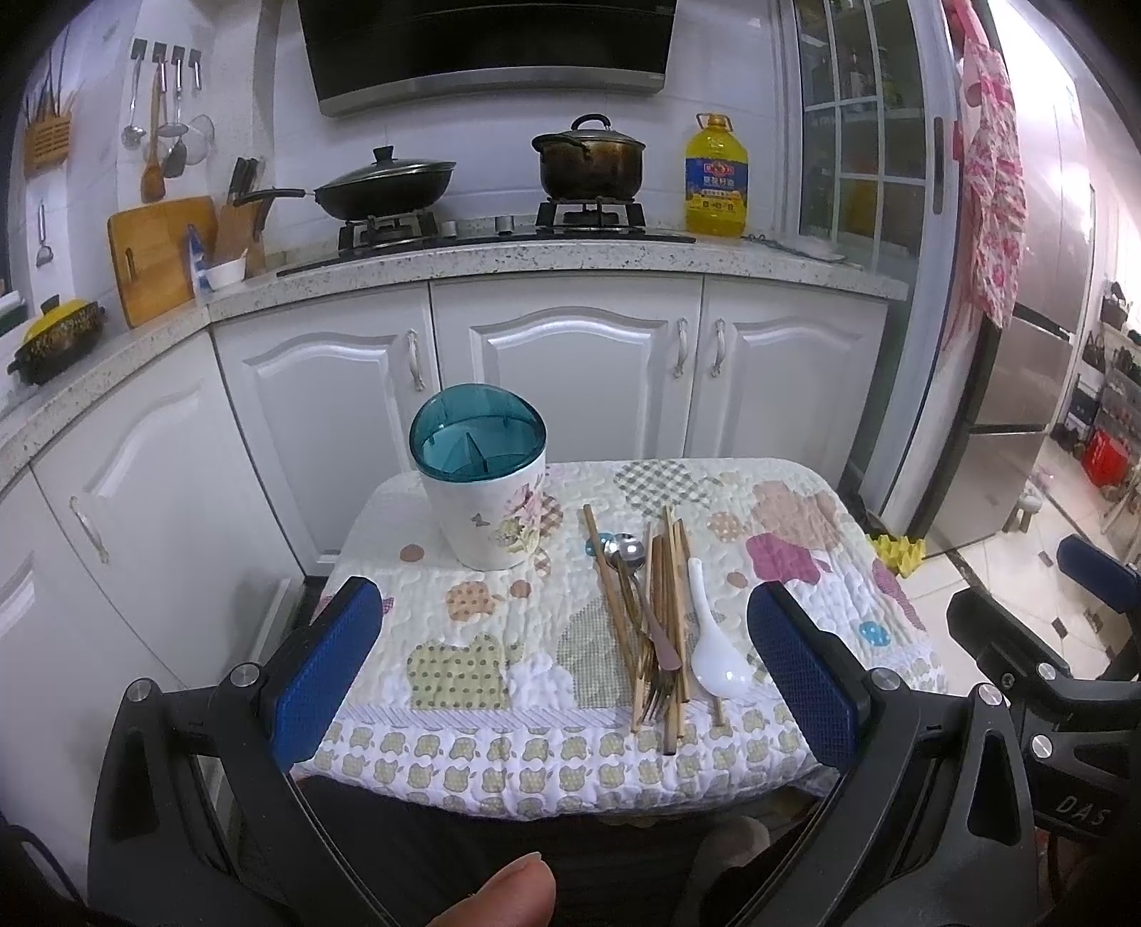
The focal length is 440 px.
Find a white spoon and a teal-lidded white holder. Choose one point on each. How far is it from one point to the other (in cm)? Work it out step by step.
White spoon: pixel (717, 642), depth ≈ 32.1 cm
Teal-lidded white holder: pixel (485, 493), depth ≈ 34.9 cm
Offset across the image ≈ 22.3 cm
Depth offset = 34.9 - 32.1 = 2.8 cm
Total distance = √(offset across the image² + depth offset²) = √(22.3² + 2.8²) = 22.5 cm
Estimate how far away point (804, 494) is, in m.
0.497
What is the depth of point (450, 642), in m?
0.341
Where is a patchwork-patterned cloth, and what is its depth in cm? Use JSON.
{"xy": [500, 756], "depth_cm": 25.5}
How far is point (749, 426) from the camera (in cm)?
83.2
